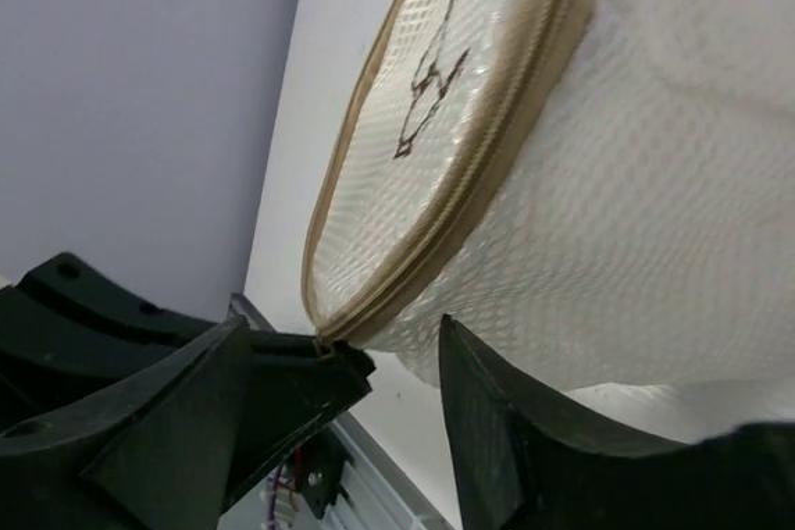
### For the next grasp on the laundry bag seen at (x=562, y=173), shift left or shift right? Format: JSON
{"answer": "right"}

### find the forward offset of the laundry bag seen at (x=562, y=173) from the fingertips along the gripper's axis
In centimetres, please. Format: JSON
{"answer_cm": 1.5}

